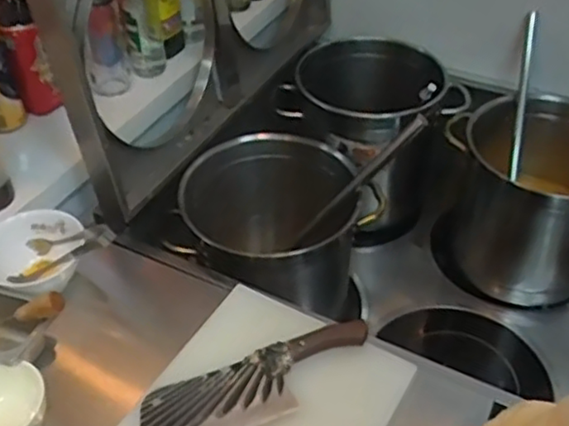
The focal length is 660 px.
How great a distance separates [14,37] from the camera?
1072mm

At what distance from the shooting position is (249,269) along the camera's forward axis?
3.348 feet

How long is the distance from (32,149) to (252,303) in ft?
1.75

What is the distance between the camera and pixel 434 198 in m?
1.51

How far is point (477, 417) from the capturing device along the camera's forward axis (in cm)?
83.3

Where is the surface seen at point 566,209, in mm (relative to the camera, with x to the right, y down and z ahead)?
(477, -5, 1134)

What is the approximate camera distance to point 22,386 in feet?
2.50

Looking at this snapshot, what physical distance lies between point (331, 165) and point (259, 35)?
1.610ft

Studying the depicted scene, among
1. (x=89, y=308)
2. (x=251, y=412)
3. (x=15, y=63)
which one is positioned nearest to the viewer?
(x=251, y=412)

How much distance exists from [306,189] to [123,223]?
14.12 inches

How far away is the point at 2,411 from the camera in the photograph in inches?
29.62

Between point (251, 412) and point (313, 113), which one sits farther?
point (313, 113)

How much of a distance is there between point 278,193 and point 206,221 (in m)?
0.15

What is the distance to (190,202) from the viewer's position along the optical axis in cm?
121.8

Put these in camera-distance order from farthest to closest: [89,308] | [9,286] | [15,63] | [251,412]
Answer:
[15,63], [89,308], [9,286], [251,412]

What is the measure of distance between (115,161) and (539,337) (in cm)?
89.9

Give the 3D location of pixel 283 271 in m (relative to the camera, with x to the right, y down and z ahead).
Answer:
(-0.002, 0.093, 1.047)

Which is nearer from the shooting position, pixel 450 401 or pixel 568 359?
pixel 450 401

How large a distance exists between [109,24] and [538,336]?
1.02 meters

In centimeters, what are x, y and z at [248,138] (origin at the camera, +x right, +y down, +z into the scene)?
(-6.4, -13.2, 117.6)

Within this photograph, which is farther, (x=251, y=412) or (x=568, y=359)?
(x=568, y=359)

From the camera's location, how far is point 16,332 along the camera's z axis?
2.854 feet

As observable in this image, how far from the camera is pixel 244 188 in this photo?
1.25m
